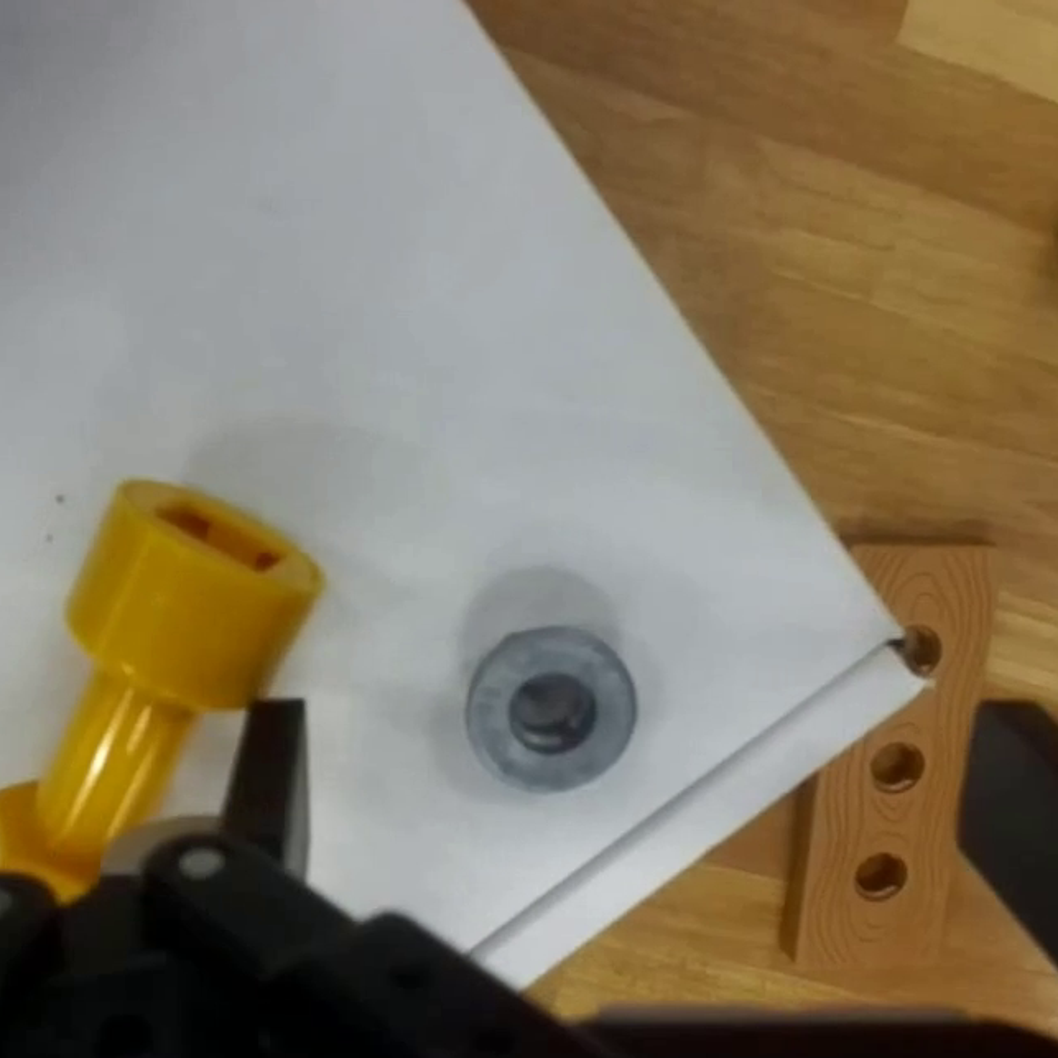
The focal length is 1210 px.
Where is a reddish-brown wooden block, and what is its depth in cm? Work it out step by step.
Location: (887, 818)
Opposite edges: (852, 981), (922, 544)
Size in pixels = sqrt((922 - 852)**2 + (981 - 544)**2) = 443 px
Real size ~ 12.0 cm
Depth = focal length * real size / size in pixels = 1210 * 12.0 / 443 = 32.8 cm
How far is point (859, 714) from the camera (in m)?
0.187
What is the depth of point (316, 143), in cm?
15.8
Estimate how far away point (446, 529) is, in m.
0.175
